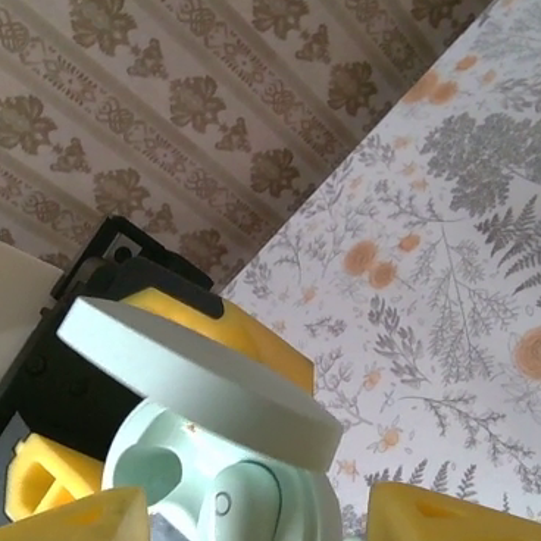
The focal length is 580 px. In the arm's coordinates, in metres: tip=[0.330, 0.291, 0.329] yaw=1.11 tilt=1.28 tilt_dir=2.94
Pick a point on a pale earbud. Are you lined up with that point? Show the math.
Pale earbud: pixel (238, 519)
Going straight down, the gripper lands at: (299, 528)
Error right in the image ~ -0.008 m
Error up in the image ~ 0.003 m
Image right, in the arm's axes = (cos(yaw), sin(yaw)) = (cos(1.11), sin(1.11)) = (0.445, 0.896)
Image up, in the arm's axes = (-sin(yaw), cos(yaw)) = (-0.896, 0.445)
Move = error right * image right + error up * image up = -0.008 * (0.445, 0.896) + 0.003 * (-0.896, 0.445) = (-0.006, -0.006) m
New position = tip + move = (0.330, 0.291) + (-0.006, -0.006) = (0.324, 0.285) m
Length of the move = sqrt((-0.006)**2 + (-0.006)**2) = 0.008 m
Lined up (within 0.02 m)? 0.008 < 0.02, so yes
